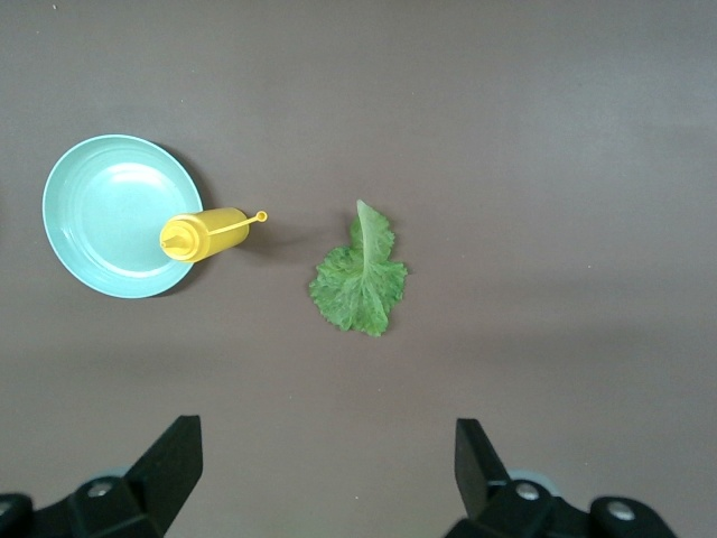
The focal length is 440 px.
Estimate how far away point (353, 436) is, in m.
0.605
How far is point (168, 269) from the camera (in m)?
0.547
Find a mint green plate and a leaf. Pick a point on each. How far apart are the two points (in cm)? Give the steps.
Mint green plate: pixel (115, 187), depth ≈ 53.4 cm
Leaf: pixel (356, 288), depth ≈ 55.0 cm
Gap in the image plane ≈ 32.4 cm
Depth gap = 55.0 − 53.4 = 1.6 cm
Distance = √(gap in the image plane² + depth gap²) = √(32.4² + 1.6²) = 32.4 cm
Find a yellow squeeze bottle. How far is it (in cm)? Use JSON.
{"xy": [193, 235], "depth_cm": 40.0}
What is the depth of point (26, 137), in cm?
53.3
